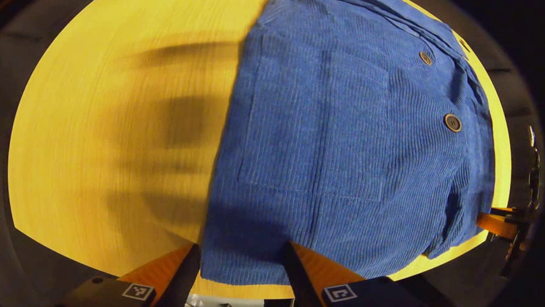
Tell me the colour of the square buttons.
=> The buttons are round, and brownish.
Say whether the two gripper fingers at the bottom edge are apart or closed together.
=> The two gripper fingers are apart.
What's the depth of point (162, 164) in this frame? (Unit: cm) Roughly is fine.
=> about 13 cm
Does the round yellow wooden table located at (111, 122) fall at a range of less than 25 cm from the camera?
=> yes
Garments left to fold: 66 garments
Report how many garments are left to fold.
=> There are 66 garments left to fold.
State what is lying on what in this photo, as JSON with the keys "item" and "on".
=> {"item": "blue corduroy garment", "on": "round yellow table"}
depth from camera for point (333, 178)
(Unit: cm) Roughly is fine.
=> about 14 cm
